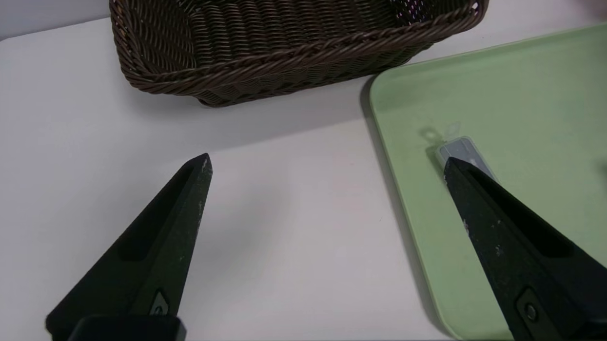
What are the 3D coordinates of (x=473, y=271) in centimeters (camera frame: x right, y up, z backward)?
(15.0, -8.9, -27.4)

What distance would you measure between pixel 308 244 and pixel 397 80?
0.196 meters

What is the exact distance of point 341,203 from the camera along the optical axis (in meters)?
0.301

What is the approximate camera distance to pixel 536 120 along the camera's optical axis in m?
0.315

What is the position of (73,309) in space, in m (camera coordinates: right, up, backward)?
(-0.046, -0.028, -0.062)

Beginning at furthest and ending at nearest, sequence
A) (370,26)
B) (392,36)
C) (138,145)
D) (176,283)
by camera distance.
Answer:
1. (370,26)
2. (138,145)
3. (392,36)
4. (176,283)

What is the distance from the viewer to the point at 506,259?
3.37 inches

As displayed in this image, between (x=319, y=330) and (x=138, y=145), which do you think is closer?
(x=319, y=330)

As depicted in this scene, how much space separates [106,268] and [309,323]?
0.232m

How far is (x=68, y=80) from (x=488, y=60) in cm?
47.7

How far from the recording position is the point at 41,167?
1.084 feet

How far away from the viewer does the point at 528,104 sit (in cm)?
32.1

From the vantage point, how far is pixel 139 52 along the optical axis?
0.249 metres

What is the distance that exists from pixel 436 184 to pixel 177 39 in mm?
300

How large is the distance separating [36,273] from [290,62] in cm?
30.9

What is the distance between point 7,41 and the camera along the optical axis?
38.8 centimetres

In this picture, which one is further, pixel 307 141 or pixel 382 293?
pixel 307 141

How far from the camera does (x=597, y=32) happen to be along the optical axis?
0.342 meters

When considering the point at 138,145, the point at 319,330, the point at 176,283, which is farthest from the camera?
the point at 138,145

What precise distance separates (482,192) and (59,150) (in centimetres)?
39.9

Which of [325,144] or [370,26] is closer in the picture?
[325,144]

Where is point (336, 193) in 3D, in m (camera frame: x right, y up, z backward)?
(0.032, -0.022, -0.304)

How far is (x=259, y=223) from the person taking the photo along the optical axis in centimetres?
29.9
